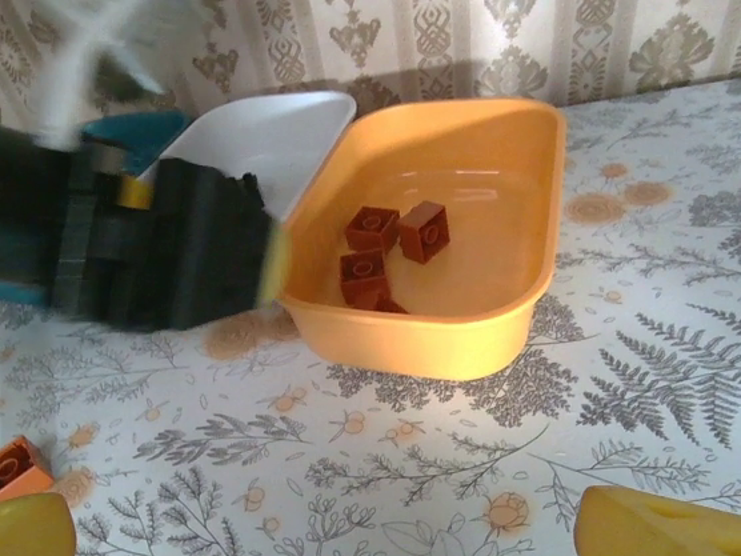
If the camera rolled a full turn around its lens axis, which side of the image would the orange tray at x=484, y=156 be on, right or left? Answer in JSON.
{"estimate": "right"}
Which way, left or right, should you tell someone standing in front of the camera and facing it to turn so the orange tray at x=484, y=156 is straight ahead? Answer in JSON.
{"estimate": "left"}
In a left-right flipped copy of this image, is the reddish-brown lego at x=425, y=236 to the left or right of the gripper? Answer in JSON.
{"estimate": "left"}
